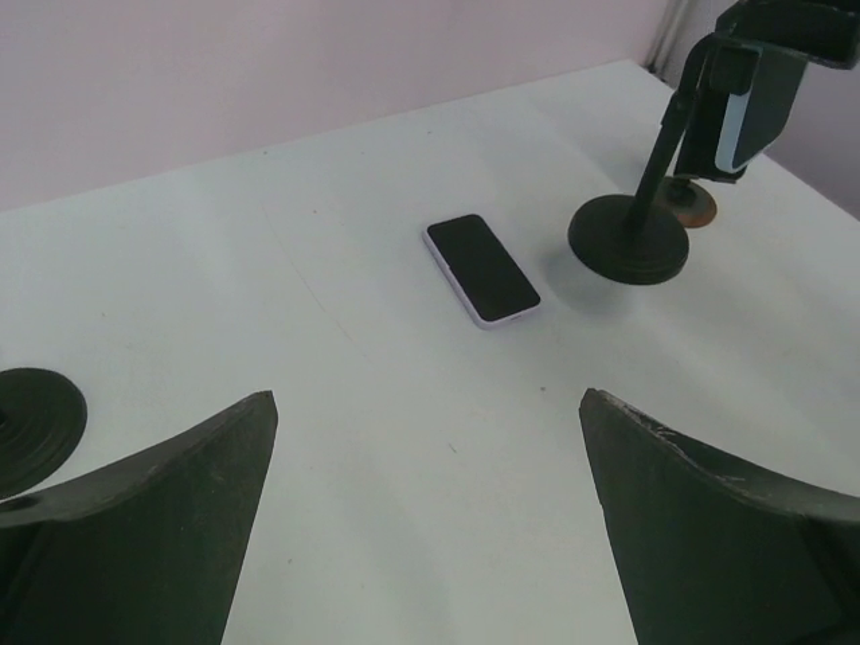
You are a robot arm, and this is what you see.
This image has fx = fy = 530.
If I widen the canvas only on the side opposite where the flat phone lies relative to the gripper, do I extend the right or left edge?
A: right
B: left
B
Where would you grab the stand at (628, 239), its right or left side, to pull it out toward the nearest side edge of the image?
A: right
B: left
A
